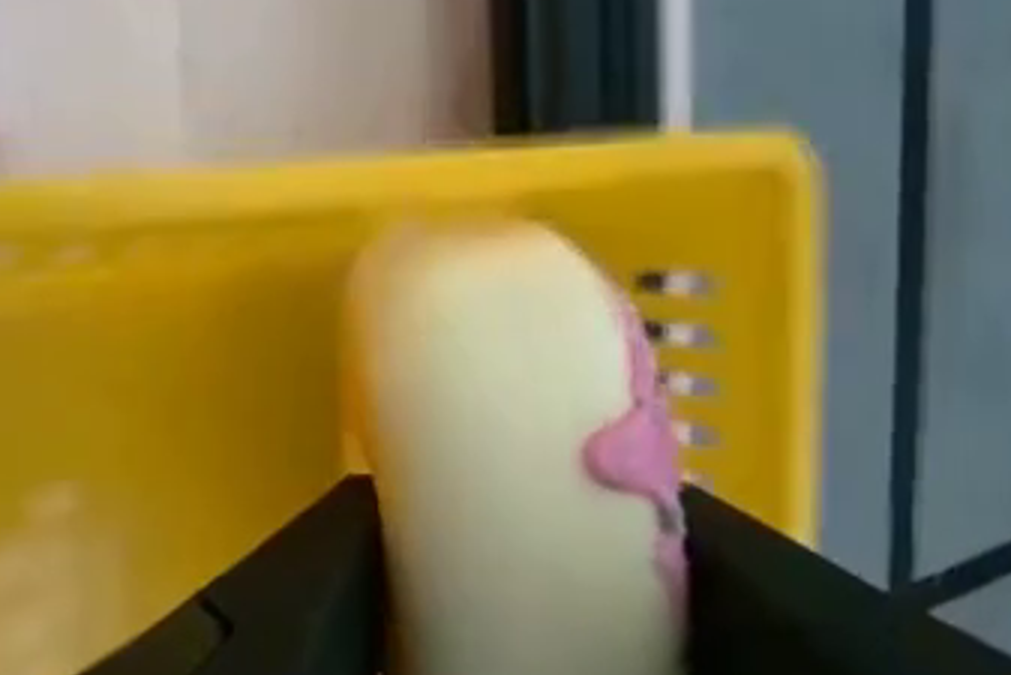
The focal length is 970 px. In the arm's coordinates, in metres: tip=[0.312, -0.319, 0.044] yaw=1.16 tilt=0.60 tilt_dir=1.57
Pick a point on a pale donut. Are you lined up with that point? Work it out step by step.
Pale donut: at (490, 346)
Where the gripper would land if it went straight down: (322, 439)
Error right in the image ≈ -0.015 m (measured parallel to the ground, though from here the point appears right of the landing spot)
Error up in the image ≈ 0.022 m
Image right, in the arm's axes = (cos(yaw), sin(yaw)) = (cos(1.16), sin(1.16)) = (0.399, 0.917)
Image up, in the arm's axes = (-sin(yaw), cos(yaw)) = (-0.917, 0.399)
Move = error right × image right + error up × image up = -0.015 × (0.399, 0.917) + 0.022 × (-0.917, 0.399) = (-0.026, -0.005) m
New position = tip + move = (0.312, -0.319) + (-0.026, -0.005) = (0.286, -0.324) m
Distance to move = √((-0.026)² + (-0.005)²) = 0.026 m
Lined up (within 0.02 m)? 0.026 ≥ 0.02, so no
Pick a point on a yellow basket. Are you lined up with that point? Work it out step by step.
Yellow basket: at (22, 376)
Where the gripper would land if it went straight down: (322, 439)
Error right in the image ≈ -0.043 m
Error up in the image ≈ 0.013 m
Image right, in the arm's axes = (cos(yaw), sin(yaw)) = (cos(1.16), sin(1.16)) = (0.399, 0.917)
Image up, in the arm's axes = (-sin(yaw), cos(yaw)) = (-0.917, 0.399)
Move = error right × image right + error up × image up = -0.043 × (0.399, 0.917) + 0.013 × (-0.917, 0.399) = (-0.029, -0.034) m
New position = tip + move = (0.312, -0.319) + (-0.029, -0.034) = (0.283, -0.353) m
Distance to move = √((-0.029)² + (-0.034)²) = 0.045 m
Lined up (within 0.02 m)? 0.045 ≥ 0.02, so no
